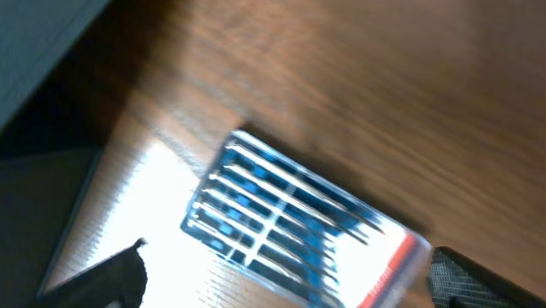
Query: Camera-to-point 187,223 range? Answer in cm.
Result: 19.6 cm
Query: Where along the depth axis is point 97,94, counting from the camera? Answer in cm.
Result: 18.8 cm
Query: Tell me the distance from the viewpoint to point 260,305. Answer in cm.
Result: 20.1 cm
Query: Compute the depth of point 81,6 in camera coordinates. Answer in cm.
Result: 13.5 cm
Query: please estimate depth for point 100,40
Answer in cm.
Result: 18.4 cm
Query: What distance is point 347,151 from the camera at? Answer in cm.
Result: 18.6 cm
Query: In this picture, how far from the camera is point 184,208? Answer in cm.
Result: 19.5 cm
